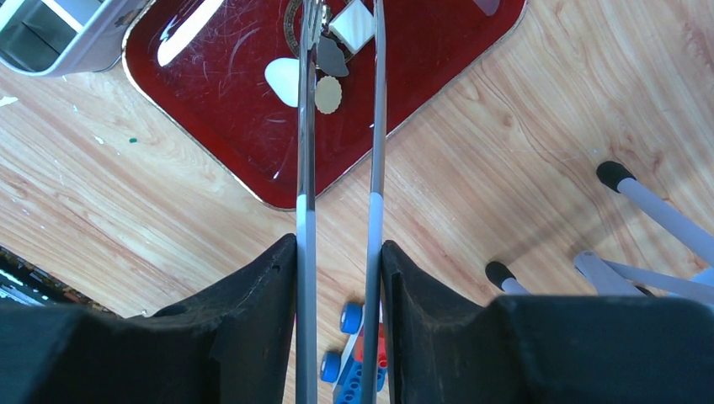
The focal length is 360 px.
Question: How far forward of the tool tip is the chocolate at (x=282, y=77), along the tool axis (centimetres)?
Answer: 13.6 centimetres

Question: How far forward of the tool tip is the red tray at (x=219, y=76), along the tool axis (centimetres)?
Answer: 15.1 centimetres

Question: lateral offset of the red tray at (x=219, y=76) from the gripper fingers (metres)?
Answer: left 0.091 metres

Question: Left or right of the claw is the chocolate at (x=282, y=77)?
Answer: left

